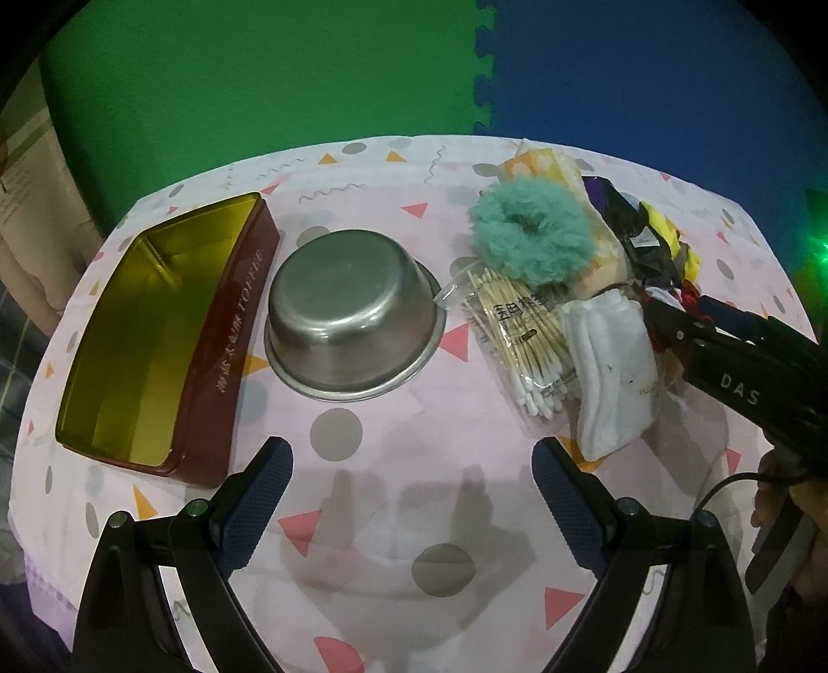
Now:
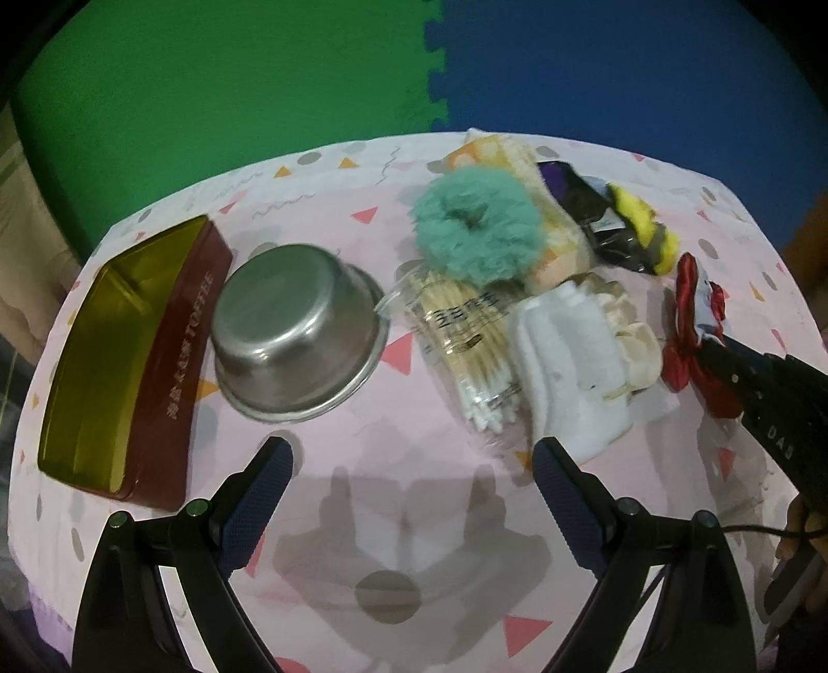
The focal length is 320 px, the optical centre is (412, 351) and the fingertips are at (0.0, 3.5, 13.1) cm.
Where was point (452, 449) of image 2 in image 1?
[505, 432]
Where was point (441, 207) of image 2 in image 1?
[501, 211]
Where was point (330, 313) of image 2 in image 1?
[398, 299]
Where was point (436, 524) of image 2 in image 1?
[489, 502]
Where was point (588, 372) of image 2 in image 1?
[630, 368]
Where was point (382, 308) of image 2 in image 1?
[442, 299]
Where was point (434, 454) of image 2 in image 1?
[489, 436]
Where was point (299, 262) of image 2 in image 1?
[366, 247]
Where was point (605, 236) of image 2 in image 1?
[643, 252]
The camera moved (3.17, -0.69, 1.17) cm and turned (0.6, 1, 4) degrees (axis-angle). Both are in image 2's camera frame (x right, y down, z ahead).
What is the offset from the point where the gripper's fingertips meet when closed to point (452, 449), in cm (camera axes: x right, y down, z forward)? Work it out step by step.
Same point in image 1: (505, 432)
Lens distortion: too large to triangulate
Depth by eye ≈ 15.9 cm
Right of the camera ≈ 2.1 cm
Down from the camera ≈ 5.0 cm
Offset = (right, down, depth) − fingertips = (2.1, 5.0, 15.9) − (0.0, 3.5, 13.1) = (2.1, 1.5, 2.8) cm
Is that point where the fingertips would close? no
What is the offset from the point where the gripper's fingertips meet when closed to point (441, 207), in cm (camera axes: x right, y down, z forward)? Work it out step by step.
Same point in image 1: (501, 211)
Lens distortion: too large to triangulate
Depth by eye ≈ 18.1 cm
Right of the camera ≈ 1.8 cm
Down from the camera ≈ -8.8 cm
Offset = (right, down, depth) − fingertips = (1.8, -8.8, 18.1) − (0.0, 3.5, 13.1) = (1.8, -12.3, 5.0) cm
Is that point where the fingertips would close? no
